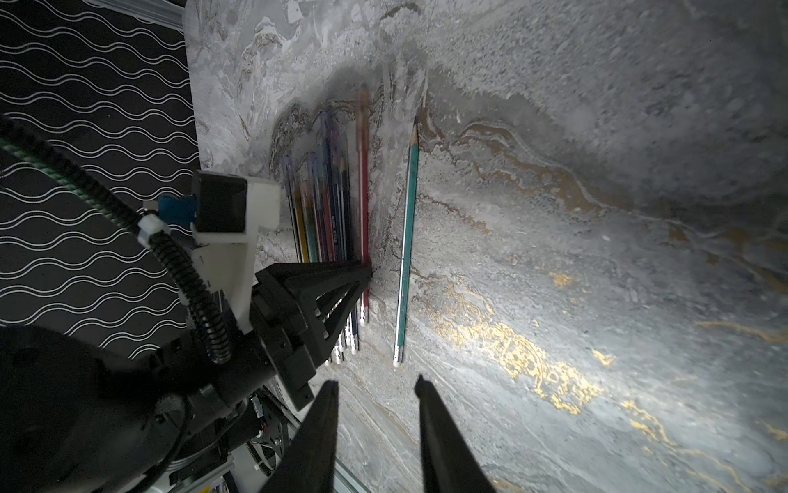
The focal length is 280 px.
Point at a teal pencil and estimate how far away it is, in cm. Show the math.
Pixel: (414, 134)
Edges: (397, 366), (416, 121)
Span in pixels = sqrt((416 - 397)^2 + (366 - 121)^2) = 246 px
Physical span ≈ 18.7 cm
Depth = focal length * physical span / span in pixels = 280 * 18.7 / 246 = 21.3 cm
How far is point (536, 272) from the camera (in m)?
0.15
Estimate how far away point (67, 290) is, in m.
0.54
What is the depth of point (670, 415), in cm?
12.2
